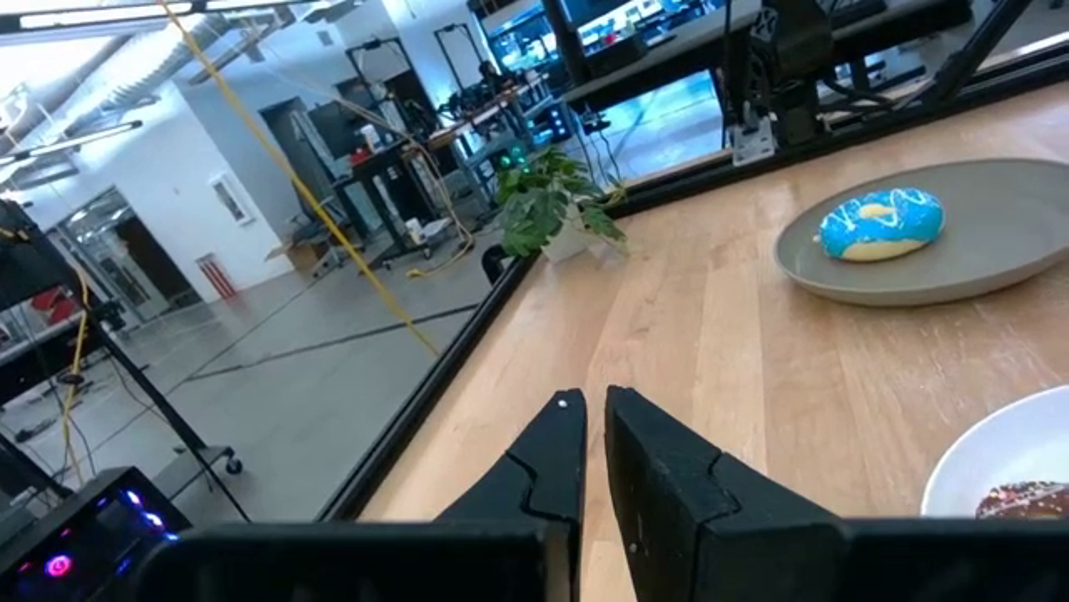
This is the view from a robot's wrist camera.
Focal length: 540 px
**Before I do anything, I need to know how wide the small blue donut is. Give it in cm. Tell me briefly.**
The real-world width of the small blue donut is close to 5.0 centimeters.

